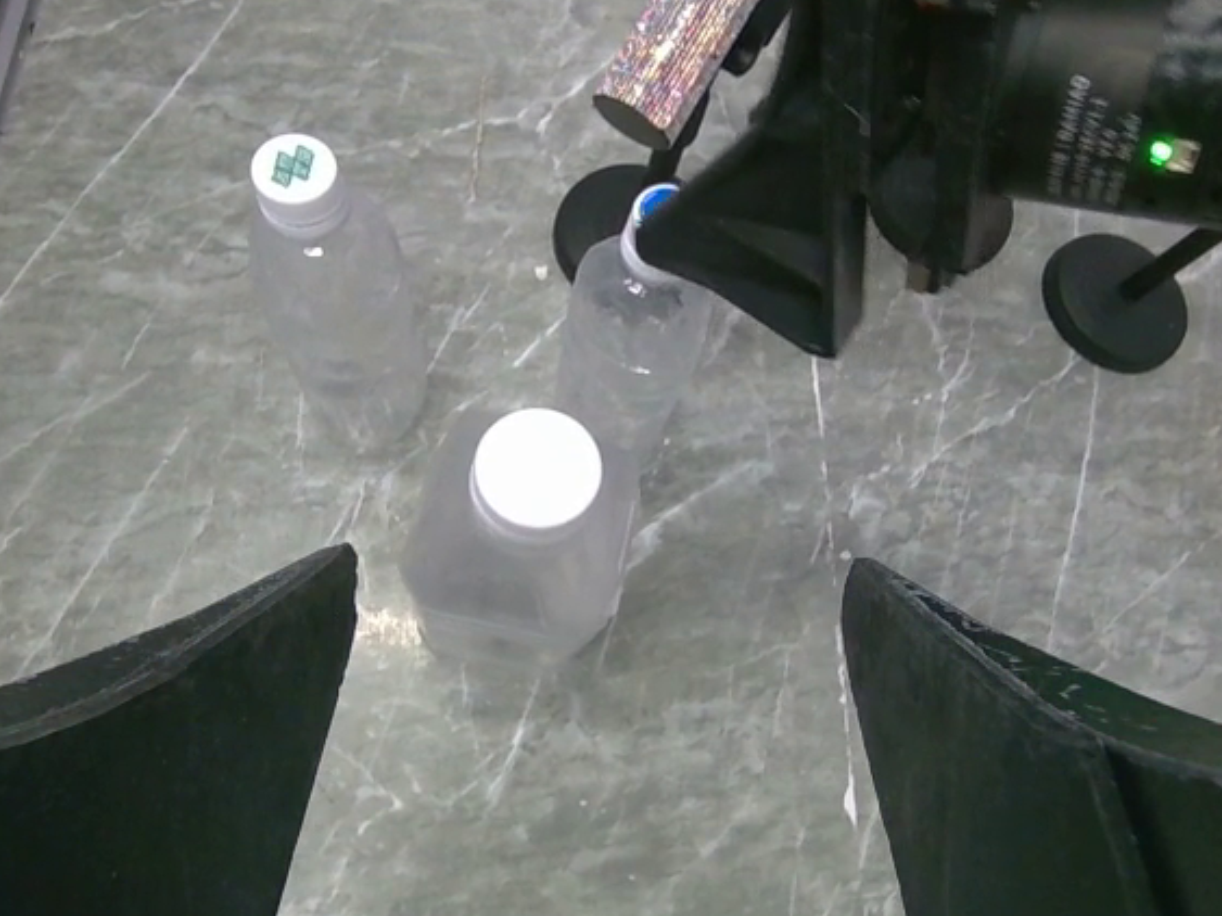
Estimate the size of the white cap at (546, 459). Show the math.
Real size ≈ 4.0 cm
Endpoints: (488, 518), (580, 426)
Apparent size = √((580 - 488)² + (518 - 426)²) = 130 px
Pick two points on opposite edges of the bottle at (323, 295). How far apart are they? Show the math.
Real size ≈ 5.9 cm
Endpoints: (266, 315), (404, 269)
Apparent size = √((404 - 266)² + (315 - 269)²) = 145 px
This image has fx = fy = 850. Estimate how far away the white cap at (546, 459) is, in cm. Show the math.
Depth = focal length · real size / apparent size = 850 · 4.0 / 130 = 26.2 cm
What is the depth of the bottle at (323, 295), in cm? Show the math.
Depth = focal length · real size / apparent size = 850 · 5.9 / 145 = 34.6 cm
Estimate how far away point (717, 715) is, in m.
0.468
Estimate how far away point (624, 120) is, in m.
0.355
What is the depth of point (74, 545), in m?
0.435
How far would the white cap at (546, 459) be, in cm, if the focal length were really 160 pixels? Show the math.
Depth = focal length · real size / apparent size = 160 · 4.0 / 130 = 4.9 cm
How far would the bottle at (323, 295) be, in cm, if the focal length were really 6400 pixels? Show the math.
Depth = focal length · real size / apparent size = 6400 · 5.9 / 145 = 260.4 cm
